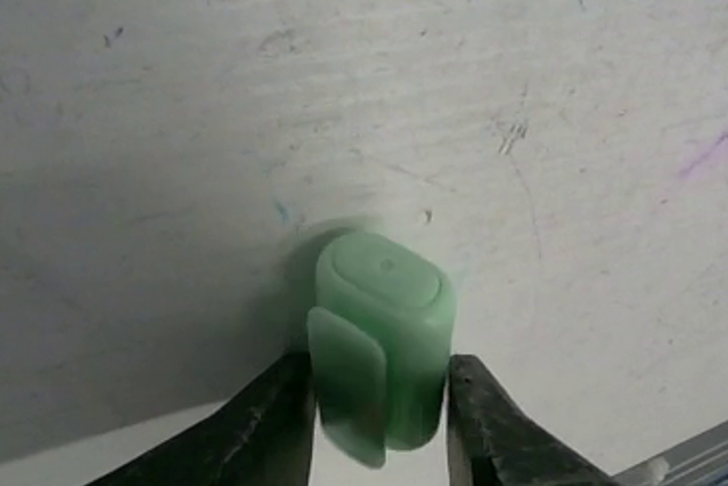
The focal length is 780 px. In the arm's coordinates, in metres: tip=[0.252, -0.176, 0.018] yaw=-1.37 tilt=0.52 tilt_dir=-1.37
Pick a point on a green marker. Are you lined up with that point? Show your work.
Green marker: at (382, 315)
Spot straight below the gripper: (376, 370)
Error right in the picture ~ -0.002 m
Error up in the picture ~ 0.029 m
Picture right, in the arm's axes = (cos(yaw), sin(yaw)) = (cos(-1.37), sin(-1.37)) = (0.199, -0.980)
Picture up, in the arm's axes = (-sin(yaw), cos(yaw)) = (0.980, 0.199)
Move = error right * picture right + error up * picture up = -0.002 * (0.199, -0.980) + 0.029 * (0.980, 0.199) = (0.028, 0.008) m
New position = tip + move = (0.252, -0.176) + (0.028, 0.008) = (0.280, -0.168) m
Distance to move = sqrt(0.028**2 + 0.008**2) = 0.029 m
Lined up (within 0.02 m)? 0.029 >= 0.02, so no
